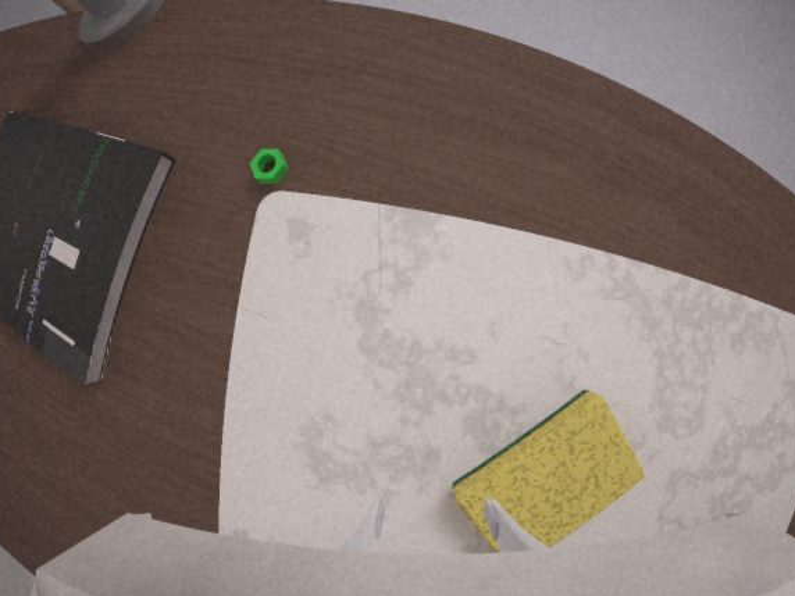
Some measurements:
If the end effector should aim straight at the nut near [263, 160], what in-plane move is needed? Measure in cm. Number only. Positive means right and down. (-10.0, -17.4)
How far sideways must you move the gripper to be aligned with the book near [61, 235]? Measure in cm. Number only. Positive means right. -26.4
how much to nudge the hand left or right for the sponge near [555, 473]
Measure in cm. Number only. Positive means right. 7.1
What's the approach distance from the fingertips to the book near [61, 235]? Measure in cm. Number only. 6.2
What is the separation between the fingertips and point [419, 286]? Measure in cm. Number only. 12.4
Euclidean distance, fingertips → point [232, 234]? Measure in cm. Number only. 19.4
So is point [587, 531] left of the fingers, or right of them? right
